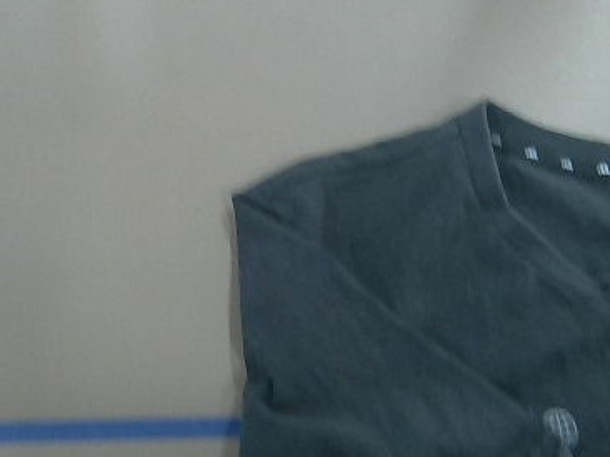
Query: hey which is further back, the point at x=605, y=421 or the point at x=232, y=19
Result: The point at x=232, y=19
Query: The point at x=329, y=97 — depth? Give it in centimeters. No need to be exact.
Result: 44cm
Query: Does the point at x=524, y=422 lie beyond 58cm of the camera?
Result: Nope
Query: Is it more than 70cm from the camera to the point at x=210, y=344?
Result: Nope
Query: At what distance from the camera does the point at x=522, y=381 appear? Give it in centimeters. No need to be exact.
Result: 38cm
Query: Tell me the distance from the camera to the point at x=350, y=354. Give it in centimeters. No need to be exact.
Result: 37cm
